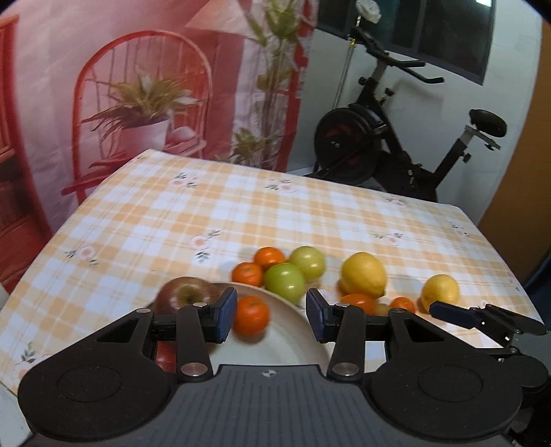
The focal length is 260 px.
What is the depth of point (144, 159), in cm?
53.4
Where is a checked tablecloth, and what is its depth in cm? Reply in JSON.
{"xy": [310, 213], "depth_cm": 44.7}
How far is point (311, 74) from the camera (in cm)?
135.3
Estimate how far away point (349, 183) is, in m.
1.50
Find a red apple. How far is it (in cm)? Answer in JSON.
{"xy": [184, 296], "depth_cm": 20.6}
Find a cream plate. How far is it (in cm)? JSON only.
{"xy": [293, 340], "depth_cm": 24.2}
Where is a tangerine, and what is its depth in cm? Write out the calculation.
Location: (251, 315)
Opposite edges: (249, 337), (256, 296)
Size in the image = sqrt((256 - 249)**2 + (337 - 296)**2) = 42 px
Real size ~ 4.0 cm
Depth = focal length * real size / size in the image = 260 * 4.0 / 42 = 24.8 cm
